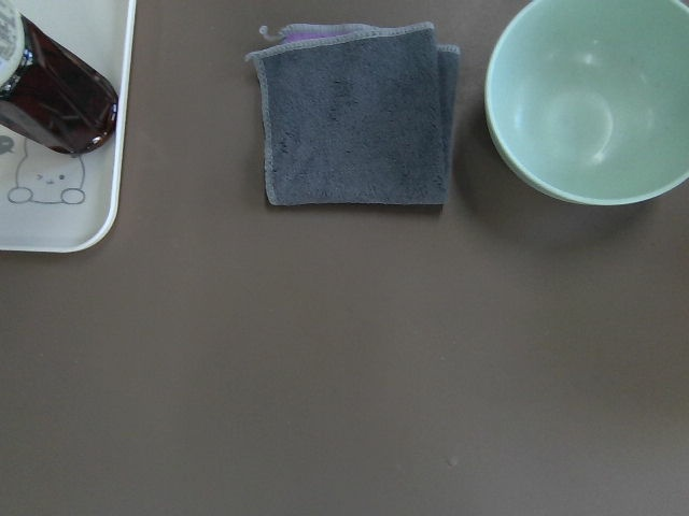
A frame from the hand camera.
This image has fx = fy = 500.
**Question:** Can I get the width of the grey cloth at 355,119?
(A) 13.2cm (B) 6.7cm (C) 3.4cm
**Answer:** A

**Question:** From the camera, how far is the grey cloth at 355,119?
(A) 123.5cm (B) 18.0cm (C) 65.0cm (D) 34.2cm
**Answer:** D

